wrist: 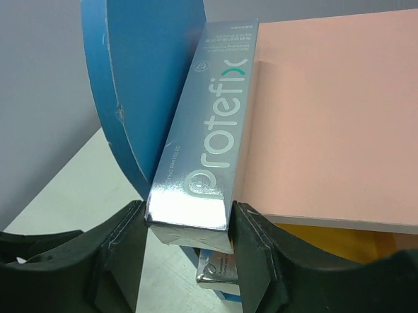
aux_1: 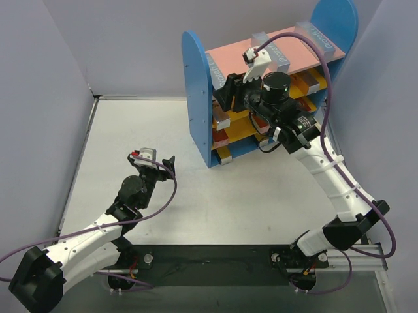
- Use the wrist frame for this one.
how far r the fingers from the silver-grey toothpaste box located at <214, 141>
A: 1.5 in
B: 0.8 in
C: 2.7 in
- A
